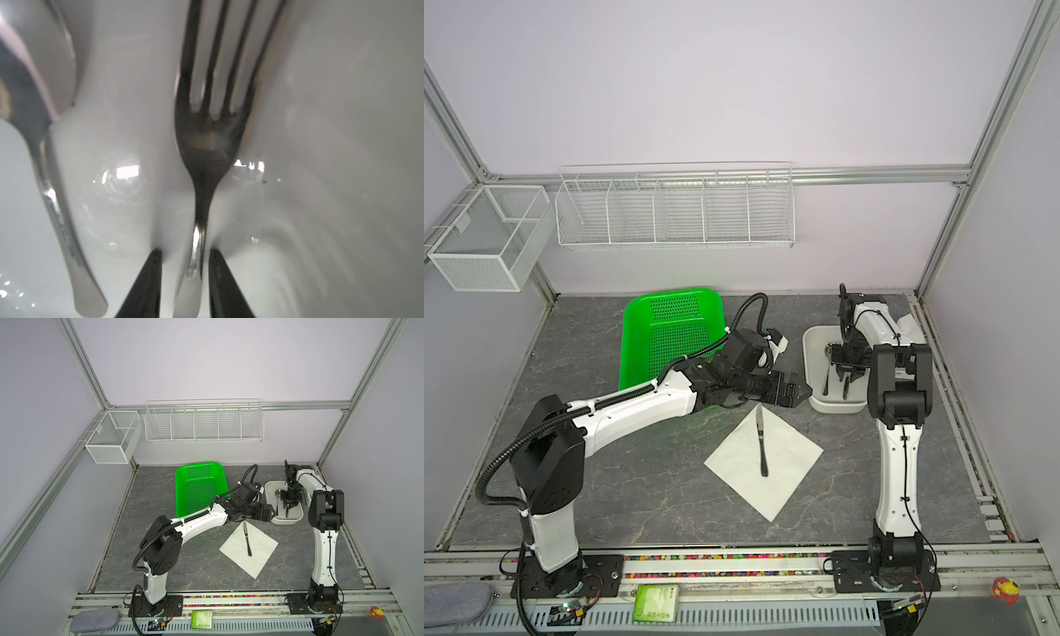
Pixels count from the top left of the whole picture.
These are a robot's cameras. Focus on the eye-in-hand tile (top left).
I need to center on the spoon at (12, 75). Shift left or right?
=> left
